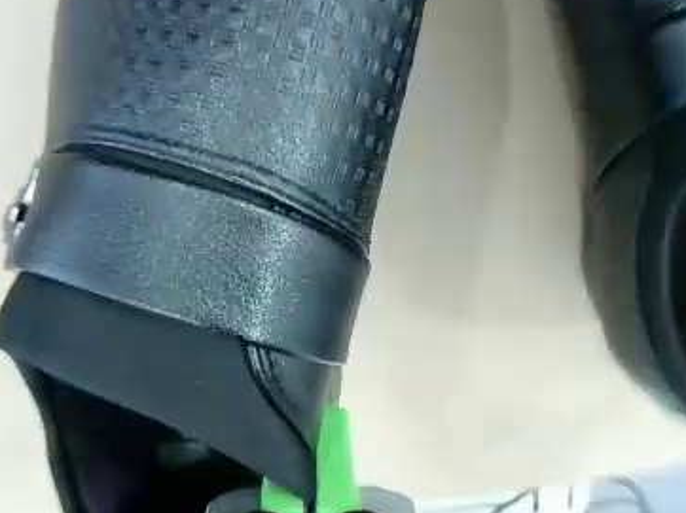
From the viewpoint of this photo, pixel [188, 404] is 10.1 cm away.
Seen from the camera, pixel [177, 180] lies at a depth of 9.9 cm.
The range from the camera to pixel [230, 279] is 9.9 cm.
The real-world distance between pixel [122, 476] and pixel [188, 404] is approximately 3.6 cm.
